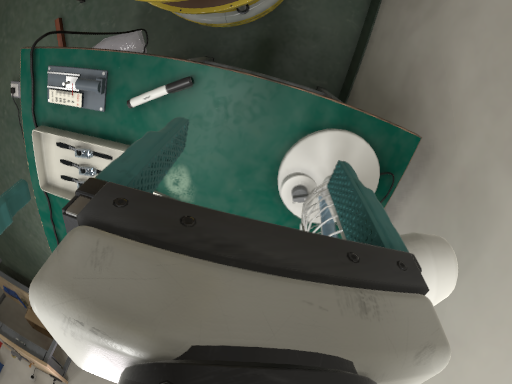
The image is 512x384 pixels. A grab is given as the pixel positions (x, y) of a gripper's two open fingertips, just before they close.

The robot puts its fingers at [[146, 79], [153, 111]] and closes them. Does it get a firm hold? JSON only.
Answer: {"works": true}

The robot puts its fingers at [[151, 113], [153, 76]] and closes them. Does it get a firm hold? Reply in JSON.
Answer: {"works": true}

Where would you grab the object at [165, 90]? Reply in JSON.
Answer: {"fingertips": [[156, 82], [163, 101]]}

